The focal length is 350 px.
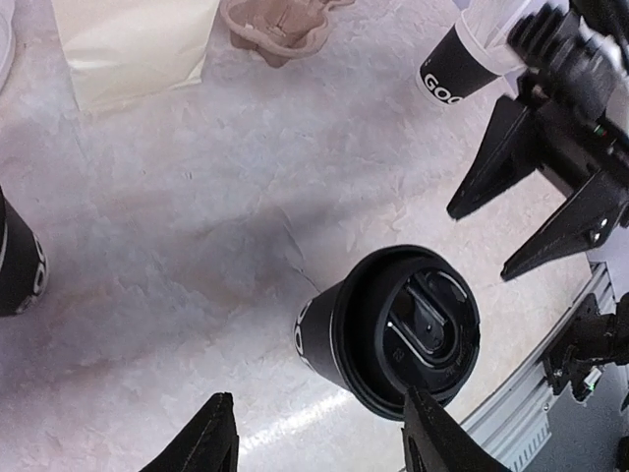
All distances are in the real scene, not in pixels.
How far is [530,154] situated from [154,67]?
27.4 centimetres

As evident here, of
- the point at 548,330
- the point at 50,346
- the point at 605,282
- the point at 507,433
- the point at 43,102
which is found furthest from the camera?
the point at 605,282

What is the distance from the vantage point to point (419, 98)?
385 mm

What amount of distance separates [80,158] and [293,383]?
9.42 inches

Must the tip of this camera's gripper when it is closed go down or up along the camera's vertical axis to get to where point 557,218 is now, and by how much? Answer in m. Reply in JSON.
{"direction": "up", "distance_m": 0.059}

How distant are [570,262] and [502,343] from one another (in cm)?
23.1

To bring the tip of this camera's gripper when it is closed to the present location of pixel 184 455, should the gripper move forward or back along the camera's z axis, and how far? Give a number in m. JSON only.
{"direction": "back", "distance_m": 0.034}

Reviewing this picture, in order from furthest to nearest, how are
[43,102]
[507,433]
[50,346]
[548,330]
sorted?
1. [548,330]
2. [507,433]
3. [43,102]
4. [50,346]

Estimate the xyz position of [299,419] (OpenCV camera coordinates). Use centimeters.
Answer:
(-1.2, 13.8, 23.8)

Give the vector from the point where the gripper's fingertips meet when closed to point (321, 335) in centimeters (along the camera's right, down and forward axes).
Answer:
(0.2, 0.0, 7.8)

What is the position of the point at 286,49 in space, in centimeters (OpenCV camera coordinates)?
(-2.5, -16.2, 27.2)

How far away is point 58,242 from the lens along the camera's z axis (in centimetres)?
20.4

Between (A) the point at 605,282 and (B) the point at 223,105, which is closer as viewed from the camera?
(B) the point at 223,105

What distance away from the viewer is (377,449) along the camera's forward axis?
0.253 m

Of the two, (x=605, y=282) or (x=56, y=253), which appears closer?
(x=56, y=253)

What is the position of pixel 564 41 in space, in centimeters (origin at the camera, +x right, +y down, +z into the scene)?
(8.7, -6.8, 8.6)

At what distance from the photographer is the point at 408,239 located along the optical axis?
1.047 feet

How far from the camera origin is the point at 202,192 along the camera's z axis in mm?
256

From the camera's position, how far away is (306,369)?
25.1 centimetres

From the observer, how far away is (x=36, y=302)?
187mm

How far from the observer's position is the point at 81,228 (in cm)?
21.3

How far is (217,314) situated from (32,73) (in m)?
0.279

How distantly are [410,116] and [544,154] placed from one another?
0.206m

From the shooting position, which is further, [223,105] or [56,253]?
[223,105]

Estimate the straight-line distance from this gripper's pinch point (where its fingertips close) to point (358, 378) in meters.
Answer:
0.056

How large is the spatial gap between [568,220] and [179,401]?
25.8 centimetres

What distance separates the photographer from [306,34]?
0.295 m
